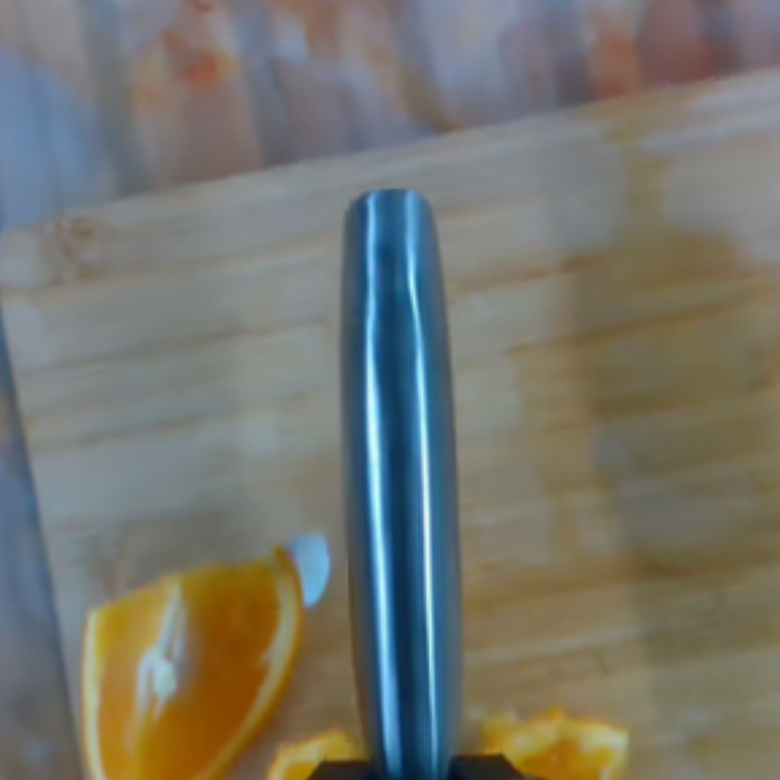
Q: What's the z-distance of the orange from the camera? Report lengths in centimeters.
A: 27.1 cm
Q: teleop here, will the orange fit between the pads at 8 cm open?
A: yes
